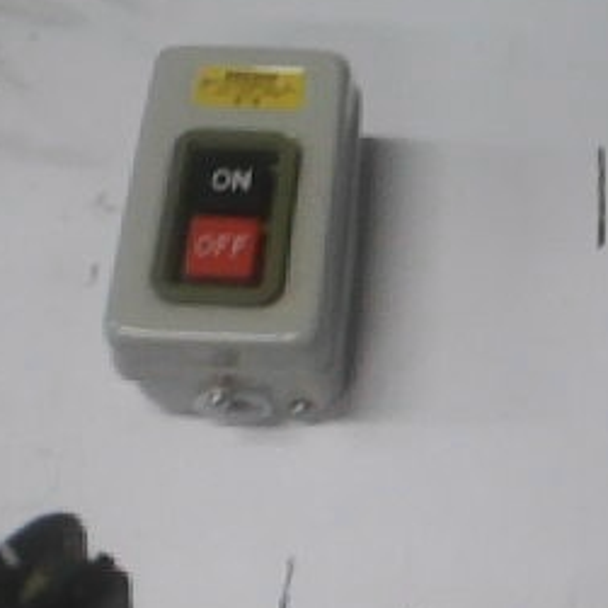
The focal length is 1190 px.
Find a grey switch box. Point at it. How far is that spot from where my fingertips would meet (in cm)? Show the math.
Where the fingertips would meet: at (513, 592), depth ≈ 11.7 cm
Grey switch box: at (233, 270), depth ≈ 30.3 cm
Forward = object depth − fingertip depth = 30.3 − 11.7 = 18.6 cm
Right of the fingertips ≈ -6.6 cm
Down from the fingertips ≈ -3.1 cm
Straight-line distance = √(forward² + right² + down²) = √(18.6² + (-6.6)² + (-3.1)²) = 20.0 cm
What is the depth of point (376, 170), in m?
0.382
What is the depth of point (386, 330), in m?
0.355
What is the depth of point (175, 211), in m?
0.310
